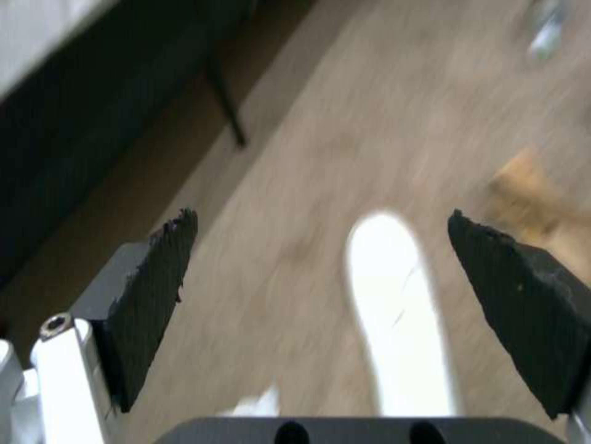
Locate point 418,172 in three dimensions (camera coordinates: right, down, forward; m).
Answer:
(0.217, -0.066, 0.526)

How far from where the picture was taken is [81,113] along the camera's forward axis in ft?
1.368

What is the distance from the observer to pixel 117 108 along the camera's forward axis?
464 millimetres

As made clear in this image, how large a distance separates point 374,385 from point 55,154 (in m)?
0.488

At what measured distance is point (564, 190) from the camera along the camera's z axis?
0.432 meters

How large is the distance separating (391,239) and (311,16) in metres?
0.736

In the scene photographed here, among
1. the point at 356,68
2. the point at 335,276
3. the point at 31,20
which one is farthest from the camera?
the point at 356,68

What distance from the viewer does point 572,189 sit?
42.9 cm

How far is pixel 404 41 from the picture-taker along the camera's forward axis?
73.7 cm

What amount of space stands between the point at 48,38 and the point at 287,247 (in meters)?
0.377

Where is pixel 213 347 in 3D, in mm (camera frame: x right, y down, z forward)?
(-132, 150, 477)

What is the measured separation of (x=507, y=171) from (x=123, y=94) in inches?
22.52

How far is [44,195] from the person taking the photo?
0.415 metres

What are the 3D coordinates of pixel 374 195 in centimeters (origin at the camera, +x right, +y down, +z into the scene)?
(14.0, -3.6, 53.1)

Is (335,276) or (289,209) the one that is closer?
(335,276)

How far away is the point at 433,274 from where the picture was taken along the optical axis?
428 millimetres

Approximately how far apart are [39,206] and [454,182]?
627 millimetres

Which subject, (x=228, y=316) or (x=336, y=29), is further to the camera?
(x=336, y=29)

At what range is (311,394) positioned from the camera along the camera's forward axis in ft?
1.303

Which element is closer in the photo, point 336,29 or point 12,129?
point 12,129

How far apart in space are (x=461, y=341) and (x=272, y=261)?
0.299 m

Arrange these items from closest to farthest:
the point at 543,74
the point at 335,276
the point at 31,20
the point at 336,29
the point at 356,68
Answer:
the point at 31,20 → the point at 335,276 → the point at 543,74 → the point at 356,68 → the point at 336,29

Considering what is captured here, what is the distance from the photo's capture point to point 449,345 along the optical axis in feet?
1.236
